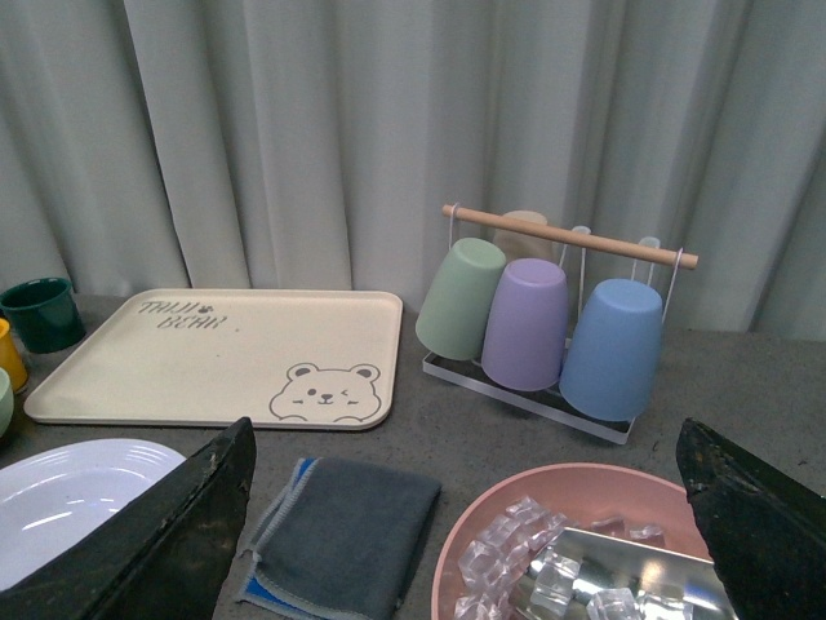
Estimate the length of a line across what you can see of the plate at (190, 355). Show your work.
Physical size ~ 38.3 cm
Opposite edges: (71, 354), (395, 361)
Size in the image = sqrt((395 - 71)**2 + (361 - 354)**2) = 324 px
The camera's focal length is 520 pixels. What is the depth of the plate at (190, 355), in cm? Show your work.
Distance = focal length * physical size / size in the image = 520 * 38.3 / 324 = 61.5 cm
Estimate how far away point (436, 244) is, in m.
0.642
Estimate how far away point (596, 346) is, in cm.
41.7
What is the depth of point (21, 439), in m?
0.498
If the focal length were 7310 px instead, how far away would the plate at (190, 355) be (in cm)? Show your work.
Distance = focal length * physical size / size in the image = 7310 * 38.3 / 324 = 864.1 cm
